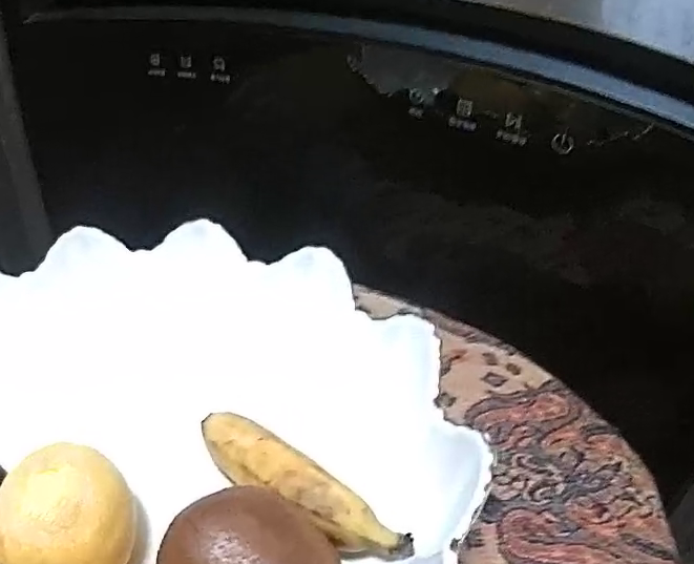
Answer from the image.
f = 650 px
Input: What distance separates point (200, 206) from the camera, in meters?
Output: 0.485 meters
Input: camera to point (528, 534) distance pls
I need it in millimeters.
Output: 250 millimeters
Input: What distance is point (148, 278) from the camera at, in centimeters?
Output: 30.1 centimeters
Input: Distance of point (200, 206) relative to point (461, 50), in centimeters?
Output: 24.0 centimeters
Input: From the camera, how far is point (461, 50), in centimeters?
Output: 33.0 centimeters
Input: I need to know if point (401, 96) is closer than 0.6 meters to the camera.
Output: yes
